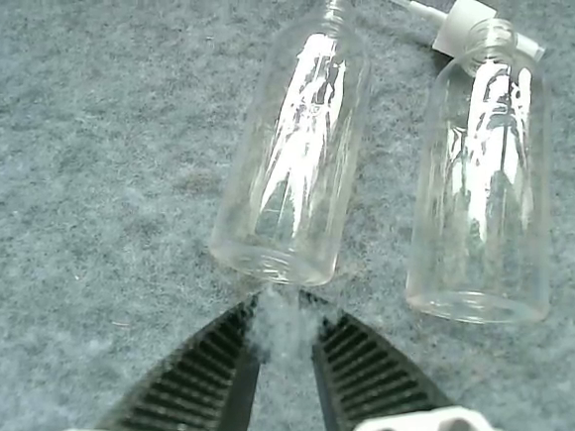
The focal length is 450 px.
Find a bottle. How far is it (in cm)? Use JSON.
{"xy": [480, 242], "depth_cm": 13.5}
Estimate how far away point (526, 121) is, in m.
0.148
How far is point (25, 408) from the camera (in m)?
0.156
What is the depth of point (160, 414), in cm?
8.6
